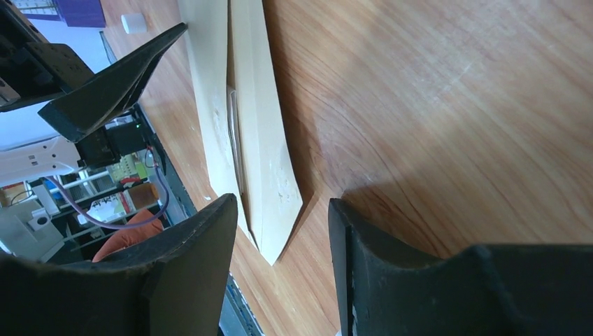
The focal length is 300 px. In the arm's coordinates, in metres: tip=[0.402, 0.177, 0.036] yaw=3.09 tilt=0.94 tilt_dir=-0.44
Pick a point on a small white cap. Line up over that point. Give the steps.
Small white cap: pixel (132, 20)
Going straight down, the gripper lands at: (315, 185)
Gap right in the image: about -0.298 m
Gap up in the image: about 0.058 m
Image right, in the arm's axes = (cos(yaw), sin(yaw)) = (cos(3.09), sin(3.09)) = (-0.999, 0.052)
Image up, in the arm's axes = (-sin(yaw), cos(yaw)) = (-0.052, -0.999)
Move = gap right * image right + gap up * image up = -0.298 * (-0.999, 0.052) + 0.058 * (-0.052, -0.999) = (0.295, -0.073) m
Target = tip + move = (0.402, 0.177) + (0.295, -0.073) = (0.697, 0.104) m
Length of the move = sqrt(0.295^2 + (-0.073)^2) = 0.304 m
Lined up to begin with (within 0.02 m)? 0.304 >= 0.02, so no
